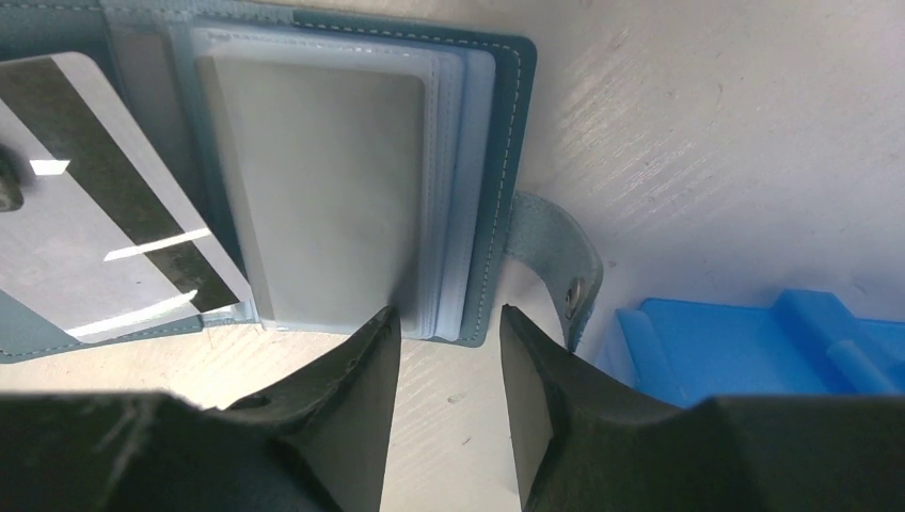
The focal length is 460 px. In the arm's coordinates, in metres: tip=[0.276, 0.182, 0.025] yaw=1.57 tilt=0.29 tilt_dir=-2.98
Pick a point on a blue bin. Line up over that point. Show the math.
Blue bin: pixel (689, 351)
Going straight down, the gripper lands at: (445, 302)
Offset right in the picture ≈ 0.071 m
Offset up in the picture ≈ 0.004 m
Picture right, in the arm's axes = (cos(yaw), sin(yaw)) = (cos(1.57), sin(1.57)) = (0.001, 1.000)
Picture up, in the arm's axes = (-sin(yaw), cos(yaw)) = (-1.000, 0.001)
Move = offset right * picture right + offset up * picture up = 0.071 * (0.001, 1.000) + 0.004 * (-1.000, 0.001) = (-0.004, 0.071) m
New position = tip + move = (0.276, 0.182) + (-0.004, 0.071) = (0.272, 0.253) m
Length of the move = sqrt((-0.004)^2 + 0.071^2) = 0.071 m
Lined up before moving (within 0.02 m)? 0.071 >= 0.02, so no
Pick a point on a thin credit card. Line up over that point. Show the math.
Thin credit card: pixel (117, 266)
Going straight down, the gripper lands at: (445, 302)
Offset right in the picture ≈ -0.094 m
Offset up in the picture ≈ 0.023 m
Picture right, in the arm's axes = (cos(yaw), sin(yaw)) = (cos(1.57), sin(1.57)) = (0.001, 1.000)
Picture up, in the arm's axes = (-sin(yaw), cos(yaw)) = (-1.000, 0.001)
Move = offset right * picture right + offset up * picture up = -0.094 * (0.001, 1.000) + 0.023 * (-1.000, 0.001) = (-0.023, -0.094) m
New position = tip + move = (0.276, 0.182) + (-0.023, -0.094) = (0.253, 0.088) m
Length of the move = sqrt((-0.023)^2 + (-0.094)^2) = 0.097 m
Lined up before moving (within 0.02 m)? 0.097 >= 0.02, so no
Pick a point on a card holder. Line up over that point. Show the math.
Card holder: pixel (137, 36)
Going straight down, the gripper lands at: (445, 302)
Offset right in the picture ≈ -0.069 m
Offset up in the picture ≈ 0.082 m
Picture right, in the arm's axes = (cos(yaw), sin(yaw)) = (cos(1.57), sin(1.57)) = (0.001, 1.000)
Picture up, in the arm's axes = (-sin(yaw), cos(yaw)) = (-1.000, 0.001)
Move = offset right * picture right + offset up * picture up = -0.069 * (0.001, 1.000) + 0.082 * (-1.000, 0.001) = (-0.082, -0.069) m
New position = tip + move = (0.276, 0.182) + (-0.082, -0.069) = (0.194, 0.113) m
Length of the move = sqrt((-0.082)^2 + (-0.069)^2) = 0.107 m
Lined up before moving (within 0.02 m)? 0.107 >= 0.02, so no
